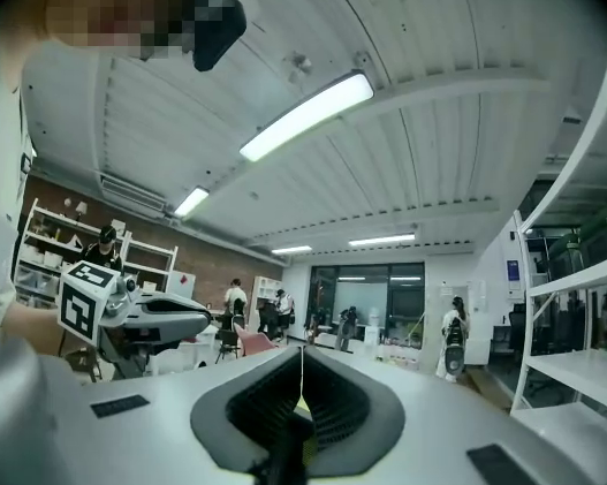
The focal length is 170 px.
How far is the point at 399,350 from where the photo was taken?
348.3 cm

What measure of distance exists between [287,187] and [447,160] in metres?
2.135

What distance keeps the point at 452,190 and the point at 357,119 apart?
182.8 cm

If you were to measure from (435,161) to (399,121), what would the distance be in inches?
28.44

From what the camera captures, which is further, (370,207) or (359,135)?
(370,207)

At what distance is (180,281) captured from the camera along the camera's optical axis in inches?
127.83

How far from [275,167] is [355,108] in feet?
4.286

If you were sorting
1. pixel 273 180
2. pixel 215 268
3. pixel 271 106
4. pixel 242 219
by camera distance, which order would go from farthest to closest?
pixel 215 268, pixel 242 219, pixel 273 180, pixel 271 106

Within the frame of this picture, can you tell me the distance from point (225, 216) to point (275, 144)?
2.771m

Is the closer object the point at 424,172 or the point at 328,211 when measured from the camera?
the point at 424,172

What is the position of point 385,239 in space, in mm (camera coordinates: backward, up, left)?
(-3026, 82, -1483)

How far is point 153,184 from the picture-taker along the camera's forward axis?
259.8cm

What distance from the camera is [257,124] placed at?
1.616m

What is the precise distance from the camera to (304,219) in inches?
140.67

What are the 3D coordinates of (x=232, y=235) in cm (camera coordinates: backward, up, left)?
(-495.2, 22.9, 210.0)

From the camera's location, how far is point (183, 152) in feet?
6.420

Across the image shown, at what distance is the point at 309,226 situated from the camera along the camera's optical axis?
3.867 m

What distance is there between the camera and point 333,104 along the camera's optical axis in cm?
103.1

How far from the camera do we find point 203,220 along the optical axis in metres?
4.050

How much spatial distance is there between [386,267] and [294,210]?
314.3 cm

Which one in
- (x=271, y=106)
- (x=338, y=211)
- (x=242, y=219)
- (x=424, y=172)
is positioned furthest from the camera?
(x=242, y=219)

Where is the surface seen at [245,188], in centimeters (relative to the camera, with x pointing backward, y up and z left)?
(-272.5, 88.7, 92.2)

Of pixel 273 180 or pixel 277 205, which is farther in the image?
pixel 277 205
